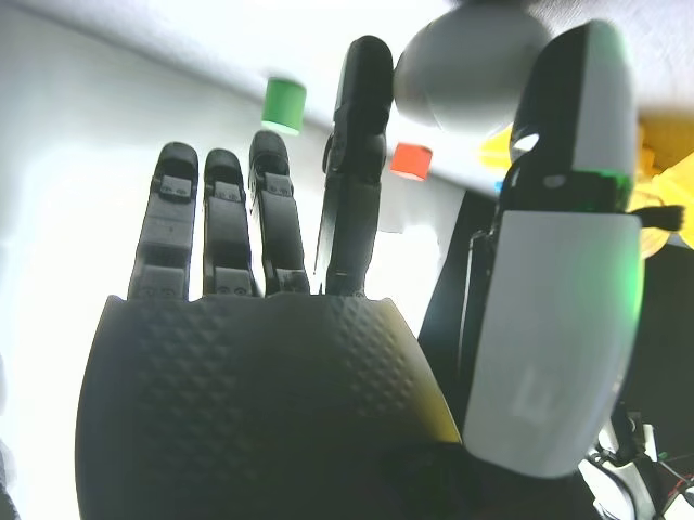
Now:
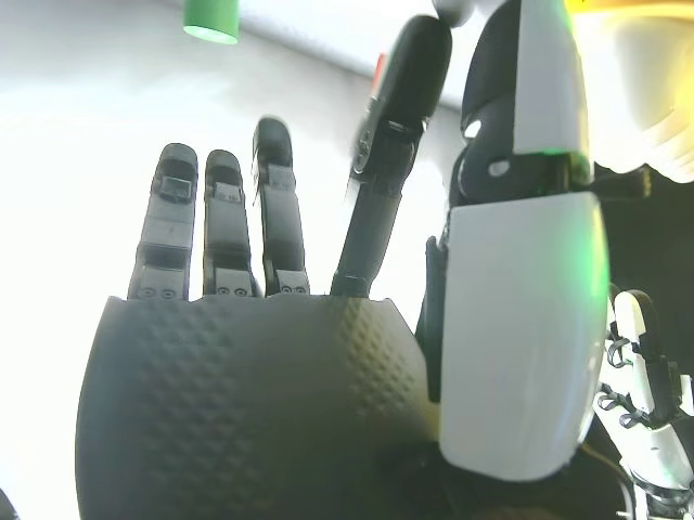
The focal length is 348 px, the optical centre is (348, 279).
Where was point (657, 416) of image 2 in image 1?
[621, 455]
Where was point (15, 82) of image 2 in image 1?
[107, 140]
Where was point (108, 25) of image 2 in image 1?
[188, 101]
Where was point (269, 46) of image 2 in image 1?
[309, 125]
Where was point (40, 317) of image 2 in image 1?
[84, 339]
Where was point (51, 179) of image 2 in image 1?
[119, 219]
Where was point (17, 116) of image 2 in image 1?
[103, 166]
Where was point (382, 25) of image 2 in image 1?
[408, 126]
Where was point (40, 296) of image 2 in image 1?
[88, 319]
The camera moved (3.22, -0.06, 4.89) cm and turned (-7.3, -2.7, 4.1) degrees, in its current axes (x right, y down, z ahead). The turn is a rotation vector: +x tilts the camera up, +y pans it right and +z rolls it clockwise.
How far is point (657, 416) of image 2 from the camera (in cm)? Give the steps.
In image 1: (621, 455)
Lens distortion: too large to triangulate
Depth ≈ 23.1 cm
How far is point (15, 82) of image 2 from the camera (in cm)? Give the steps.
In image 1: (107, 140)
Lens distortion: too large to triangulate
Depth ≈ 21.5 cm
